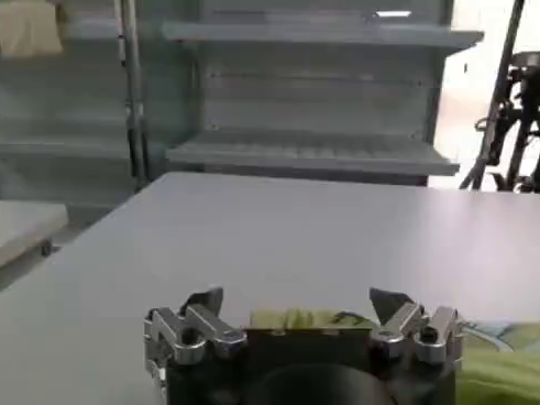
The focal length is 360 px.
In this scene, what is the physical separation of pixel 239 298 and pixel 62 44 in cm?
110.7

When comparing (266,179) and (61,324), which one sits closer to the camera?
(61,324)

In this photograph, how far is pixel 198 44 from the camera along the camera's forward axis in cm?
137.2

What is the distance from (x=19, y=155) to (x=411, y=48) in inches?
65.73

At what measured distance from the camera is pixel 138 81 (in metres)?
0.994

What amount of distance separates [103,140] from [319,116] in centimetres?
78.8

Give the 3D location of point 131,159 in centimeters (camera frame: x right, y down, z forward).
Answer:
(-40.7, -12.7, 107.4)

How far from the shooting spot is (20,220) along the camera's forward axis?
0.489 meters

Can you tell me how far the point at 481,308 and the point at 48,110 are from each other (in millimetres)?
1718

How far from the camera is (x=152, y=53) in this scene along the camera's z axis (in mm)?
1047

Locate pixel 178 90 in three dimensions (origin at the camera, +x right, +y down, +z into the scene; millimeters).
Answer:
(-313, -383, 1256)

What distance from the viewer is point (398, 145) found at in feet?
4.150

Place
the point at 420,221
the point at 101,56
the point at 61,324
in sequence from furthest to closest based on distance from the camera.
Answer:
1. the point at 101,56
2. the point at 420,221
3. the point at 61,324

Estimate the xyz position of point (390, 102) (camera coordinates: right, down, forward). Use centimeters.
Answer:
(45.8, -37.6, 136.8)

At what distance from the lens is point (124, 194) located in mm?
1587

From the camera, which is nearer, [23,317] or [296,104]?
[23,317]

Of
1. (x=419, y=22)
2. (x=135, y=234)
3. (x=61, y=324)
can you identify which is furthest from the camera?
(x=419, y=22)

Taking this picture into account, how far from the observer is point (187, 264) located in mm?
399

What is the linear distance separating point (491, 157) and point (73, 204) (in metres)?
1.724

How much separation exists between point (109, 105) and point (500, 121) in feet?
4.885

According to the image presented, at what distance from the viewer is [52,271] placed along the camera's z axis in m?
0.382

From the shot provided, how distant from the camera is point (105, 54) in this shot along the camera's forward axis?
1.433 m
